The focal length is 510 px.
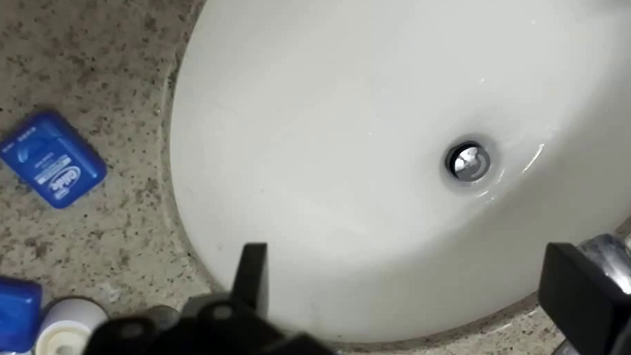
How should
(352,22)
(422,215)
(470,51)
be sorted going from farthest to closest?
(422,215) > (470,51) > (352,22)

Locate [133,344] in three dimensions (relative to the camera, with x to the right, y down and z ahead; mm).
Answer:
(-37, 34, 100)

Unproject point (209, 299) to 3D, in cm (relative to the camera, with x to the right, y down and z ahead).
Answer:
(-2.5, 2.9, 11.8)

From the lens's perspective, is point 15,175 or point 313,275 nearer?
point 15,175

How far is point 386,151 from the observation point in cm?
38.1

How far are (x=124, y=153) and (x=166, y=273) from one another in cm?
9.1

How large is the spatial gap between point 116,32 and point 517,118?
0.970ft

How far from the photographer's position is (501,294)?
42.4 centimetres

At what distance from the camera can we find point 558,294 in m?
0.148

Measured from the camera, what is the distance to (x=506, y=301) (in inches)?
16.70

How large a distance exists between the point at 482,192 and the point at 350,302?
14.3 centimetres

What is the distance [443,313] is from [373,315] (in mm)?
60

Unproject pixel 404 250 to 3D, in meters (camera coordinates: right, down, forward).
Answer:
(0.071, 0.059, 0.408)

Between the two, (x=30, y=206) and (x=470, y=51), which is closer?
(x=30, y=206)

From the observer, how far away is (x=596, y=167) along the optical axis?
1.369 feet

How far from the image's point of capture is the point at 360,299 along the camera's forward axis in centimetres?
40.3

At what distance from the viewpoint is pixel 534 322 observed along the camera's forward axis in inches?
16.53

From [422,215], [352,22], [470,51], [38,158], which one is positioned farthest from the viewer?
[422,215]

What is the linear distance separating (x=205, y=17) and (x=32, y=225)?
17.6cm

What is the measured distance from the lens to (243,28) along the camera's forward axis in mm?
320

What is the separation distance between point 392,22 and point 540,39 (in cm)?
11.6

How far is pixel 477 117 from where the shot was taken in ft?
1.297

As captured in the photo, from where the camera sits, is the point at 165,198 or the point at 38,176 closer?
the point at 38,176
